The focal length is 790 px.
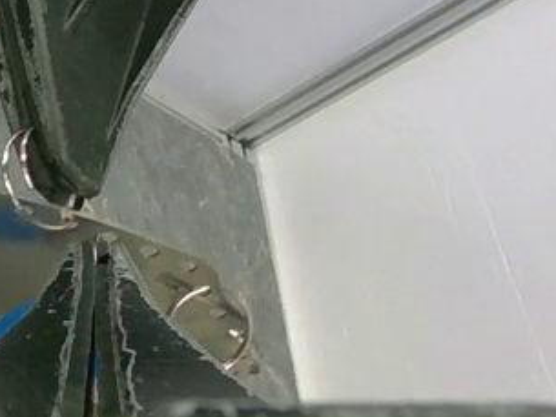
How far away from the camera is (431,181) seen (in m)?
0.910

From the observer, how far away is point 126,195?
2.511 feet

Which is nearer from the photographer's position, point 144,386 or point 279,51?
point 144,386

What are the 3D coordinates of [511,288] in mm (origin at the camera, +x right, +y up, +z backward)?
(215, -75, -823)

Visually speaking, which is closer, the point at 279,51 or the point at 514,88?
the point at 514,88

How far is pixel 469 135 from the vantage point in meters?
0.901

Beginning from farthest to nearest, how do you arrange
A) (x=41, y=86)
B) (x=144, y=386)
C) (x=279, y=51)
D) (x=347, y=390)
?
(x=279, y=51) → (x=347, y=390) → (x=41, y=86) → (x=144, y=386)

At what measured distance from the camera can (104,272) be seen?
124 mm

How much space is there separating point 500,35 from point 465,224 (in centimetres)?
21.8

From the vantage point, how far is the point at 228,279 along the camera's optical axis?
85.4cm

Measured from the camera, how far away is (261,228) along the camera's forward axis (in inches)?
38.02

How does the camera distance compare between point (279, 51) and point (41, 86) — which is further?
point (279, 51)

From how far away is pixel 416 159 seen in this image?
3.041 feet

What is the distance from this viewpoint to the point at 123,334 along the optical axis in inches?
3.81

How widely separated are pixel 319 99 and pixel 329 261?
0.211 m

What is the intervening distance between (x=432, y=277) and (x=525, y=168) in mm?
142

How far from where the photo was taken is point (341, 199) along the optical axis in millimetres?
966

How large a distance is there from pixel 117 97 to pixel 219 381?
0.354ft

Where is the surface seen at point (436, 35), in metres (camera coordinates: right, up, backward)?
(0.175, 0.200, -0.954)

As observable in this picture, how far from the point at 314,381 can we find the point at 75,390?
842 mm

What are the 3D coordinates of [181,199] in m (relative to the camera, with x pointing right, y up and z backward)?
(-0.105, 0.010, -0.843)

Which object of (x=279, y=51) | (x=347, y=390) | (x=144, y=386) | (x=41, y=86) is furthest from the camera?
(x=279, y=51)

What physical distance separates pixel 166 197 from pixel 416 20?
0.363 m
